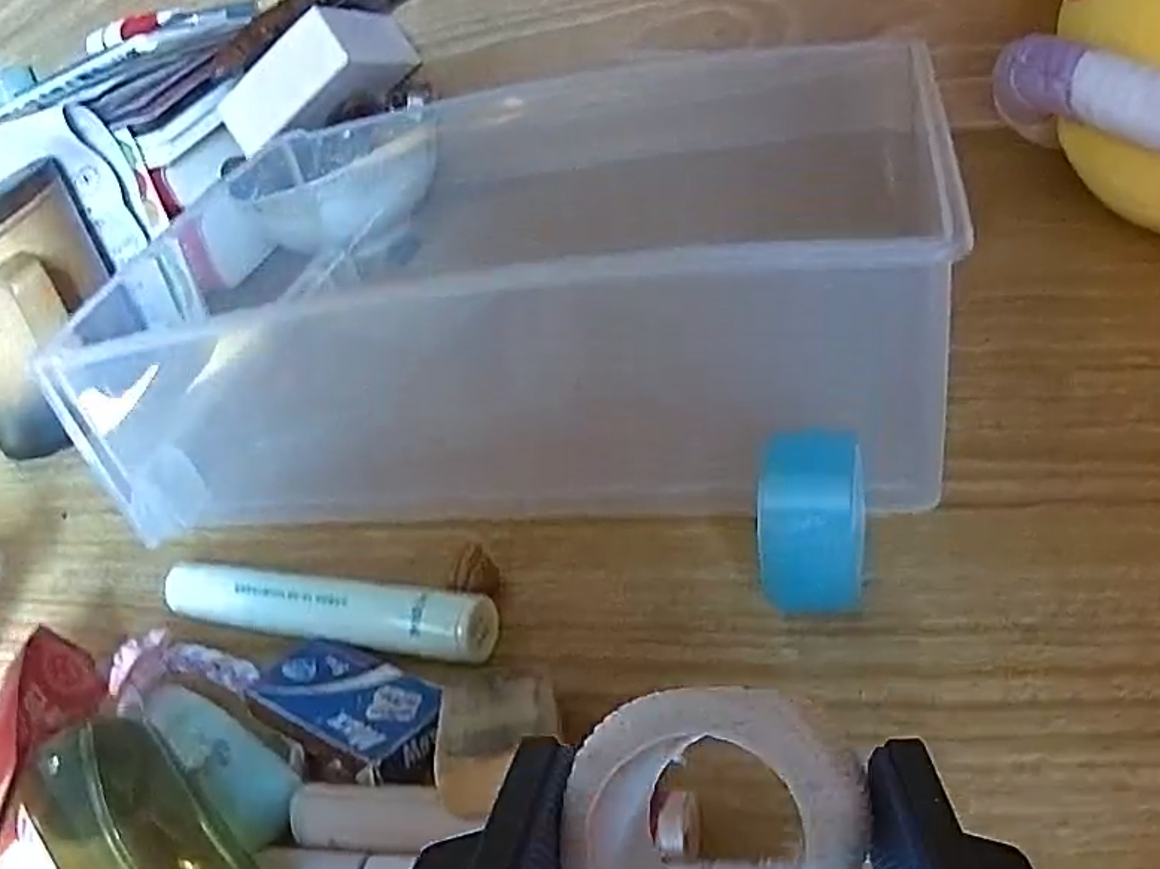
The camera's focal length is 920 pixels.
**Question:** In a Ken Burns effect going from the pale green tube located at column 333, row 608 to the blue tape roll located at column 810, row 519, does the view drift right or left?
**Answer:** Right

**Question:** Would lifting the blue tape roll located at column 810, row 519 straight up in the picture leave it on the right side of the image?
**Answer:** Yes

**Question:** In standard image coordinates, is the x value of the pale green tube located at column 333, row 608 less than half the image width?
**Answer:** Yes

